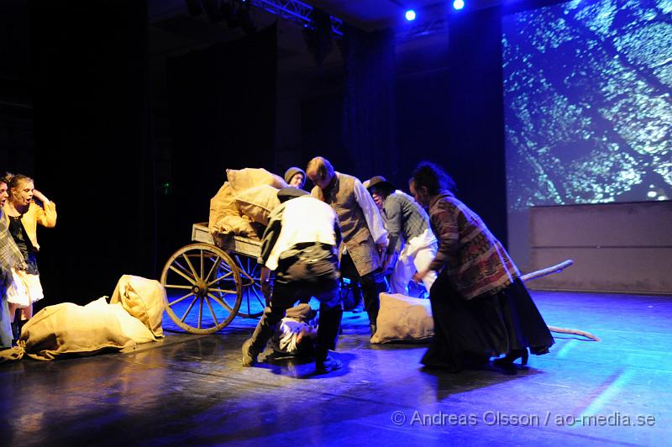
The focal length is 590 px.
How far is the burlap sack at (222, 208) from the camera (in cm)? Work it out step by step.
Endpoints: (227, 181), (211, 230)
Real size ≈ 42.2 cm
Apparent size = √((227 − 211)² + (230 − 181)²) = 52 px
Depth = focal length × real size ÷ apparent size = 590 × 42.2 ÷ 52 = 478.8 cm
